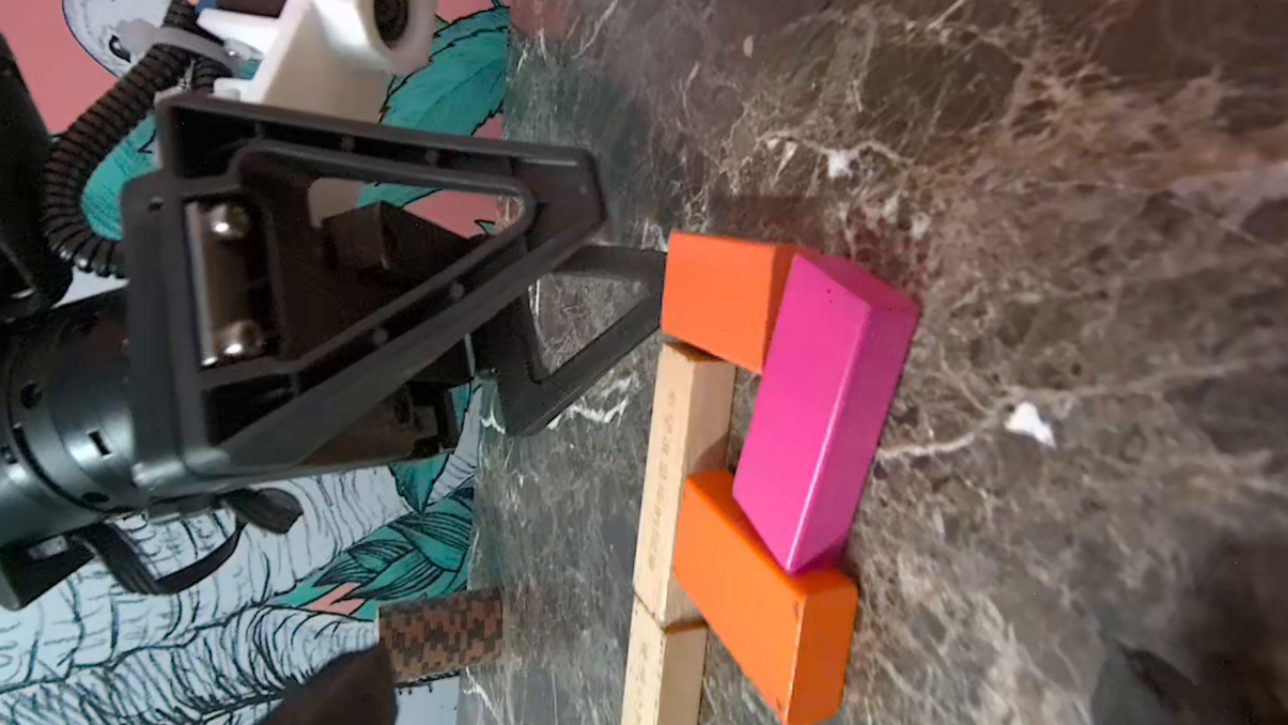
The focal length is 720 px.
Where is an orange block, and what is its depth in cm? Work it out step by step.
Pixel: (778, 615)
Opposite edges: (686, 483), (842, 684)
Size in pixels = sqrt((842 - 686)^2 + (684 - 483)^2) = 254 px
Actual size ≈ 6.1 cm
Depth = focal length * actual size / size in pixels = 720 * 6.1 / 254 = 17.3 cm
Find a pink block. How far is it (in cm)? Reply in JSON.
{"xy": [849, 321], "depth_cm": 14.4}
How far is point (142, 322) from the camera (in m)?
0.125
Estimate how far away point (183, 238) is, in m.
0.126
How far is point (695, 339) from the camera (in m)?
0.203
